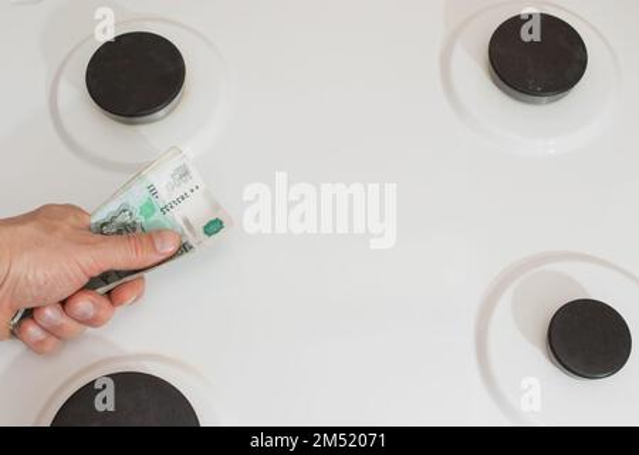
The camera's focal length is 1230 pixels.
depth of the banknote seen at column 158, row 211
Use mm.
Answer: Roughly 833 millimetres
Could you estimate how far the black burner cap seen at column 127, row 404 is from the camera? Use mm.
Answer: Roughly 771 millimetres
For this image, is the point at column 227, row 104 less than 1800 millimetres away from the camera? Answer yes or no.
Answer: Yes
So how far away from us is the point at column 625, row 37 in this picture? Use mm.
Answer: Roughly 925 millimetres
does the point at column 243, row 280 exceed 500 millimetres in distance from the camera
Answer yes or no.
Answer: Yes
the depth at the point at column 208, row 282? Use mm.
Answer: Roughly 829 millimetres
